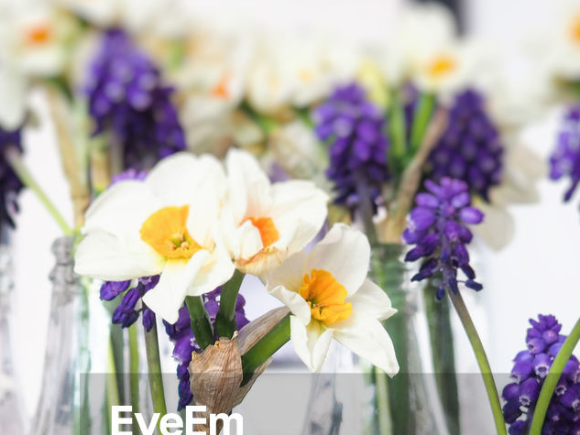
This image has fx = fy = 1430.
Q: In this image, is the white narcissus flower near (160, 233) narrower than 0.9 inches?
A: no
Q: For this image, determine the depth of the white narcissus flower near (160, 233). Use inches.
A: around 14.8 inches
